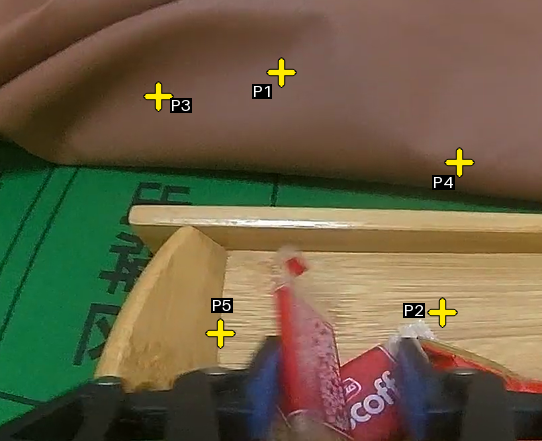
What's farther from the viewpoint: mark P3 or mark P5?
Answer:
mark P3
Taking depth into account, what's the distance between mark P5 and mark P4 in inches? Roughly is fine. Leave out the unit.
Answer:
5
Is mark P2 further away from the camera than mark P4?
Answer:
no
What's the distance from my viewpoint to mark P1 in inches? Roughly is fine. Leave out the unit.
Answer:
9
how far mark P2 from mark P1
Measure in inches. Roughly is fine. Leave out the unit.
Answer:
5
